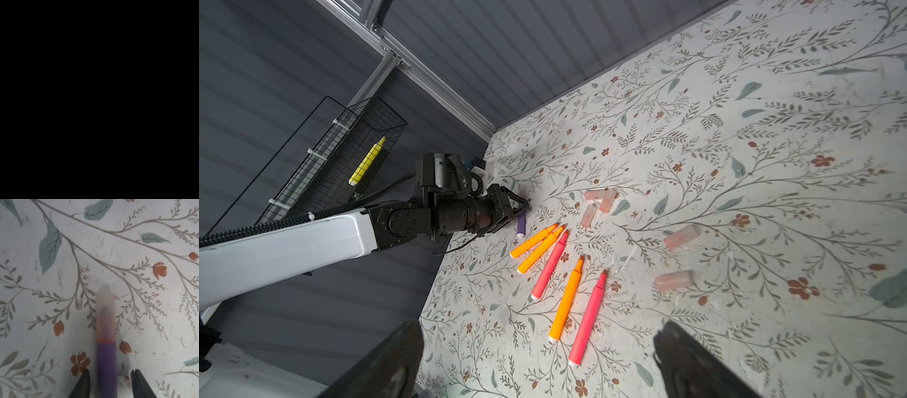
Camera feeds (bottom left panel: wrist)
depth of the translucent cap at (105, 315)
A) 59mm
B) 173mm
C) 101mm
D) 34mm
C)
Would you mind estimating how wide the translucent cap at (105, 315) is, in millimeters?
15mm.
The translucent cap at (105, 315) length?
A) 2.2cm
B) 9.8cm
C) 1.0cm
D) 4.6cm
D)
